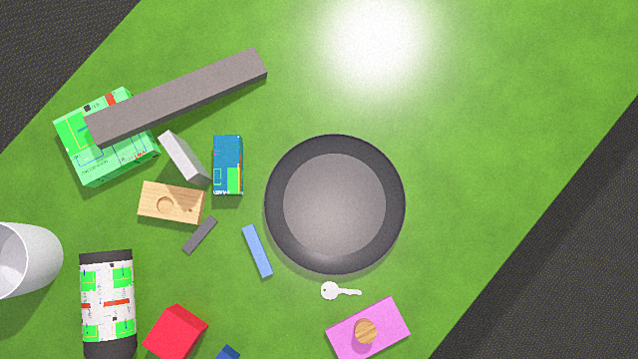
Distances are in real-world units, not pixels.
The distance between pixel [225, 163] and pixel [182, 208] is 89 mm.
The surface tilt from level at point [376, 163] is 27°.
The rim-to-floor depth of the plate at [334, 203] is 17 mm.
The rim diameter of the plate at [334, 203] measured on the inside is 199 mm.
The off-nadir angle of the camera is 6°.
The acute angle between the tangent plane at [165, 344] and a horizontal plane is 0°.
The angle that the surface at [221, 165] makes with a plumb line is 90°.
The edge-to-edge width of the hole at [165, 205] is 24 mm.
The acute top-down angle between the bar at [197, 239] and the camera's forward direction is 42°.
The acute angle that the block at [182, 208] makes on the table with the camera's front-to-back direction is 78°.
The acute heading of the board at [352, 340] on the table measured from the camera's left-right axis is 27°.
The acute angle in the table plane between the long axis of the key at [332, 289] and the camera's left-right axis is 5°.
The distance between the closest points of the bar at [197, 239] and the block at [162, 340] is 71 mm.
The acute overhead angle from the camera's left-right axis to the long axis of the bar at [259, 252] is 66°.
